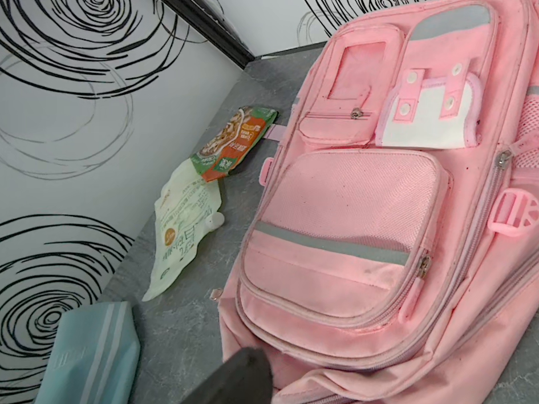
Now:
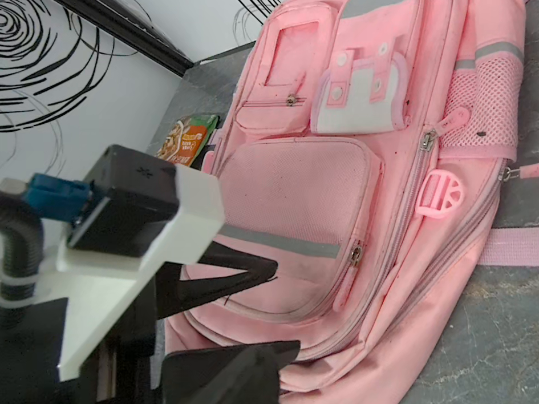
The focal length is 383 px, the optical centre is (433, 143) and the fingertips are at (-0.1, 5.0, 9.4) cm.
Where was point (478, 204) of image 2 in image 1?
out of view
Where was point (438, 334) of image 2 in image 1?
[508, 355]
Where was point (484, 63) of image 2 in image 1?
out of view
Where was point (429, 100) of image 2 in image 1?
[502, 121]
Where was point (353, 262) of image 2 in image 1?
[420, 273]
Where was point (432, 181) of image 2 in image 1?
[507, 199]
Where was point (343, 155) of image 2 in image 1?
[411, 168]
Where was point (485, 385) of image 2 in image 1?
[523, 401]
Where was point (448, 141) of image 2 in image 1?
[521, 162]
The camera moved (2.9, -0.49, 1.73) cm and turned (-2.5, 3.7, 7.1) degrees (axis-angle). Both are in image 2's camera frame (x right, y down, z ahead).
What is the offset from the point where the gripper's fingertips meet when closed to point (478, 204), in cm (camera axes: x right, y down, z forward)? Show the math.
Same point in image 1: out of view, so can't triangulate
Depth ~ 26.0 cm
Right of the camera ~ 3.0 cm
Down from the camera ~ 3.8 cm
Offset = (right, down, depth) - fingertips = (3.0, 3.8, 26.0) - (-0.1, 5.0, 9.4) = (3.1, -1.2, 16.6) cm
Between the fingers? no
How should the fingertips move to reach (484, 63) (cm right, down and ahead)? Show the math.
Same point in image 1: out of view, so can't triangulate
Depth ~ 30.9 cm
Right of the camera ~ 4.1 cm
Down from the camera ~ -6.1 cm
Offset = (right, down, depth) - fingertips = (4.1, -6.1, 30.9) - (-0.1, 5.0, 9.4) = (4.2, -11.1, 21.5) cm
Between the fingers? no
